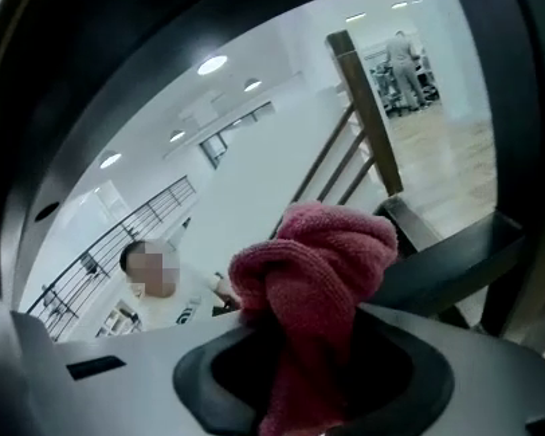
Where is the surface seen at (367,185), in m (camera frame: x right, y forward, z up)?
(0.787, 1.564, 0.267)

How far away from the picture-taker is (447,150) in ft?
5.152

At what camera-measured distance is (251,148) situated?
5.229 ft

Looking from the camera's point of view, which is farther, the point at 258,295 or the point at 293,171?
the point at 293,171

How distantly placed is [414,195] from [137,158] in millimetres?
7999

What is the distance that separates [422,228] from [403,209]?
0.926 feet

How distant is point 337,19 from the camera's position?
5.439 feet

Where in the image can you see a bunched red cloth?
[312,271]

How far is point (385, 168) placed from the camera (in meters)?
1.387

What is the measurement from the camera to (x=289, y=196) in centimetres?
173.7

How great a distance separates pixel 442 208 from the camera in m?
1.133

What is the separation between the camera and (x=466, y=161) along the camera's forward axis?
128.4cm

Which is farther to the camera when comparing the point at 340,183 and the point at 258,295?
the point at 340,183

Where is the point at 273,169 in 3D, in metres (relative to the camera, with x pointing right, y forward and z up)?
(-0.001, 1.646, 0.394)

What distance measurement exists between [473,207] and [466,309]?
78.3 cm

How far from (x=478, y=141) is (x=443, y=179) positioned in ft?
2.746

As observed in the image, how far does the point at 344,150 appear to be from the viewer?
1.459 metres
